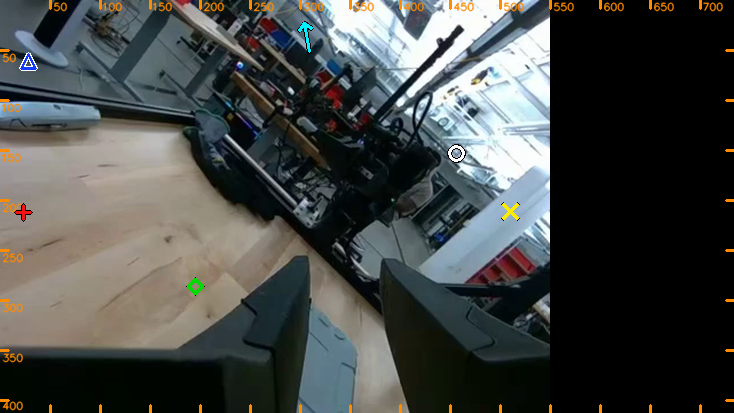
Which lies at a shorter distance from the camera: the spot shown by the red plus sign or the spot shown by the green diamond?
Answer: The spot shown by the red plus sign
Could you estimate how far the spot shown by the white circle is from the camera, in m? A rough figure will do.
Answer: 4.6 metres
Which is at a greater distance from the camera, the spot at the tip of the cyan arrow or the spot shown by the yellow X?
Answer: The spot at the tip of the cyan arrow
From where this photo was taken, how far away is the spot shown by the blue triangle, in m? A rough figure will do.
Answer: 2.3 metres
